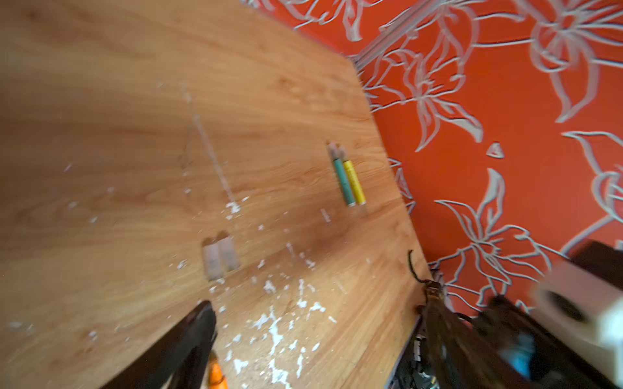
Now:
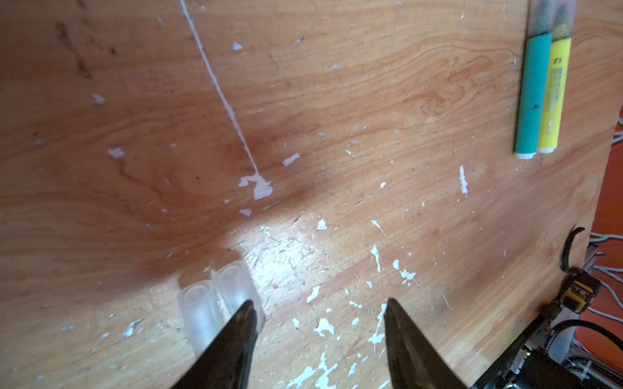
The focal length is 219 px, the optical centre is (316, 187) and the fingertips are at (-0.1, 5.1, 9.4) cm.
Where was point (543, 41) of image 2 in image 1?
[338, 161]
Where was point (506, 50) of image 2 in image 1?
[325, 164]
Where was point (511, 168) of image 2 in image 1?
[349, 212]
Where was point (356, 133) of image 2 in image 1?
[270, 191]
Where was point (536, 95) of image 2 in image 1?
[344, 179]
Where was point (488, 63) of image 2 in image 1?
[319, 169]
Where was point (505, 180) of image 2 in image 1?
[349, 218]
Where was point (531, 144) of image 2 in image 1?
[352, 199]
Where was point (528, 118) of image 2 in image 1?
[345, 188]
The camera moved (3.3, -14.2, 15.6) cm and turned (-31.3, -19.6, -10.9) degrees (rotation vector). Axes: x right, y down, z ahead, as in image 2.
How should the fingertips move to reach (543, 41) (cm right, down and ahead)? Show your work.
Match in image 1: (338, 161)
Lens distortion: small
Without the rotation = (338, 161) rotated by (31.3, 19.6, 10.9) degrees = (461, 18)
Parallax in x = 461 - 543 = -82 px
Pixels from centre = 461 - 316 = 145 px
Depth = (focal length × move right - pixels from centre × move ahead) / parallax = (219 × 3.3 - 145 × 15.6) / (-82) = (722.7 - 2262) / (-82) = -1539.3 / (-82) = 18.8 cm
Right of the camera ≈ 19.6 cm
Down from the camera ≈ -11.8 cm
From the fingertips = (right, down, depth) - fingertips = (19.6, -11.8, 18.8) - (-0.1, 5.1, 9.4) = (19.7, -16.9, 9.4) cm
Between the fingers? no
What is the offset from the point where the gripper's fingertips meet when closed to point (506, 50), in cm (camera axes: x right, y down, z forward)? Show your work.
Match in image 1: (325, 164)
Lens distortion: small
Without the rotation = (325, 164) rotated by (31.3, 19.6, 10.9) degrees = (440, 22)
Parallax in x = 440 - 506 = -66 px
Pixels from centre = 440 - 316 = 124 px
Depth = (focal length × move right - pixels from centre × move ahead) / parallax = (219 × 3.3 - 124 × 15.6) / (-66) = (722.7 - 1934.4) / (-66) = -1211.7 / (-66) = 18.4 cm
Right of the camera ≈ 16.0 cm
Down from the camera ≈ -10.9 cm
From the fingertips = (right, down, depth) - fingertips = (16.0, -10.9, 18.4) - (-0.1, 5.1, 9.4) = (16.1, -16.0, 9.0) cm
Between the fingers? no
